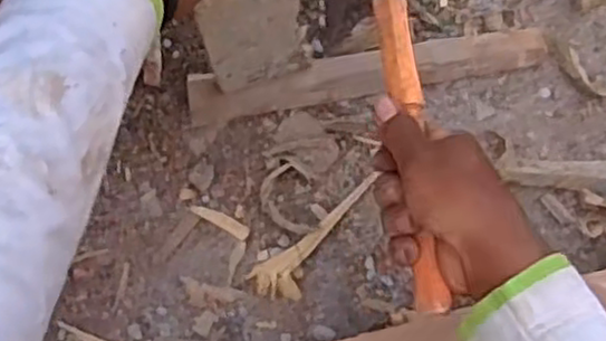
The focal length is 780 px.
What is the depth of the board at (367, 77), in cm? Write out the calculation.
Opposite edges: (189, 102), (547, 49)
Actual span ≈ 30.7 cm
Span in the image = √((547 − 189)² + (102 − 49)²) = 362 px
Distance from the camera = focal length × actual span / span in the image = 780 × 30.7 / 362 = 66.1 cm
